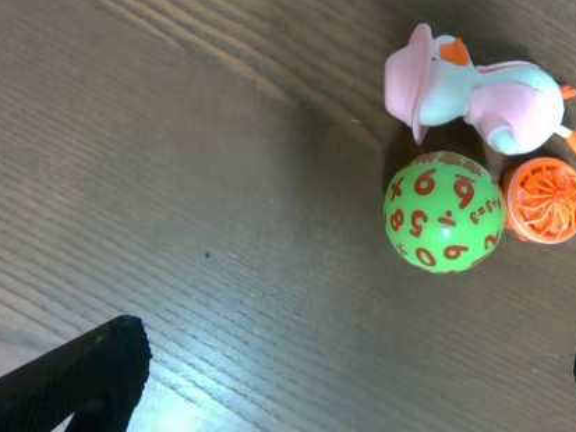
With col = int(2 * x / width), which index would the green ball near (445, 209) get, column 1 or column 0? -> Column 1.
If detections are sorted by top-left-origin y in ascending order, which comes first, the green ball near (445, 209) or the duck near (505, 96)? -> The duck.
